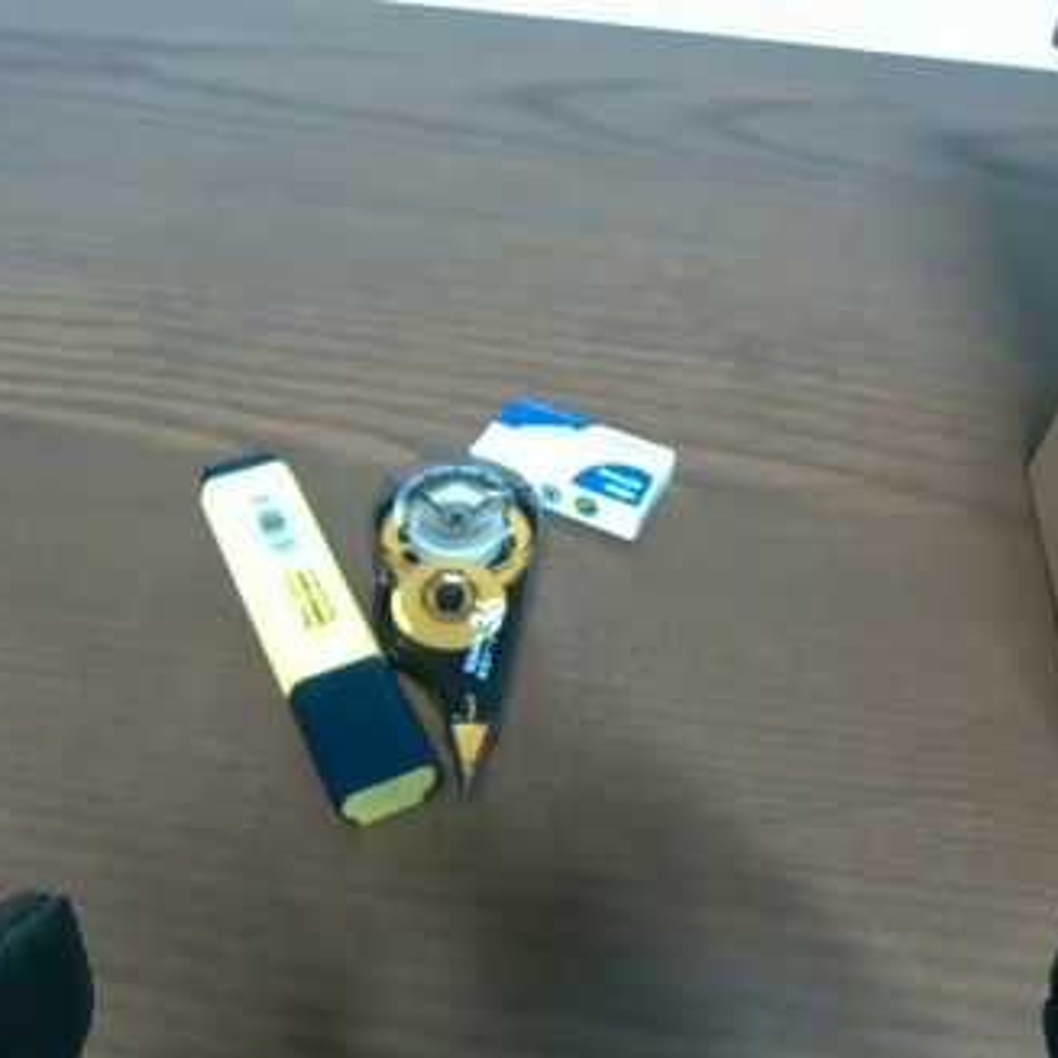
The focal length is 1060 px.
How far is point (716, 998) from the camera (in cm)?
21.9
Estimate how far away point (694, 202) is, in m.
0.43
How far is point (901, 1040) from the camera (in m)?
0.21
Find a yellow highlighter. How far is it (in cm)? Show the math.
Position in the image: (376, 765)
Endpoints: (267, 656), (362, 614)
Size in the image = sqrt((362 - 267)^2 + (656 - 614)^2) = 104 px
Physical size ≈ 2.4 cm
Distance from the camera = focal length * physical size / size in the image = 1060 * 2.4 / 104 = 24.5 cm
